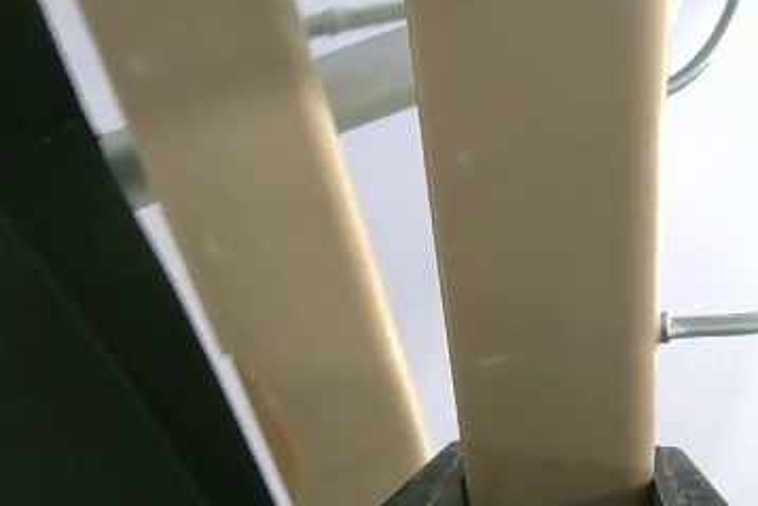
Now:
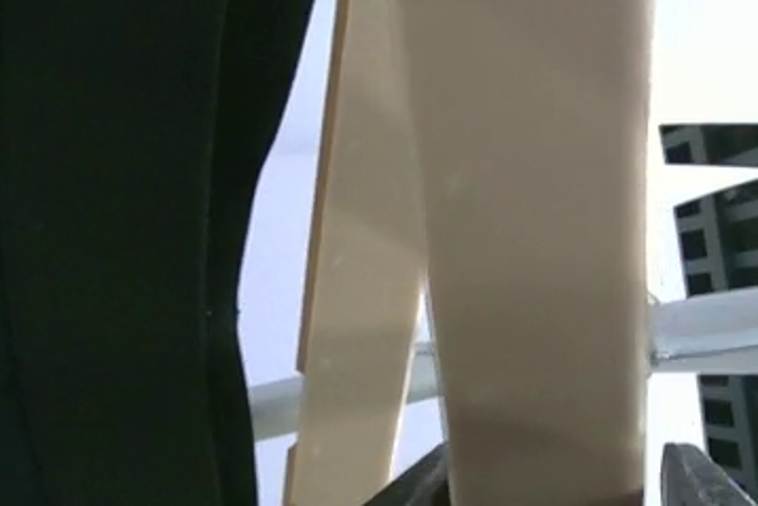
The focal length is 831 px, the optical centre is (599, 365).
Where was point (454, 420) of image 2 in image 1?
moved
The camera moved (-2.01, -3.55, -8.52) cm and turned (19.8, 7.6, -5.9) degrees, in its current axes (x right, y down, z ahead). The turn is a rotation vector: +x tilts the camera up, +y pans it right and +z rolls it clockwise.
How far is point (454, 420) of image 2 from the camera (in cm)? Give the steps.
Same point in image 1: it moved, so can't triangulate
Depth by eye ≈ 10.8 cm
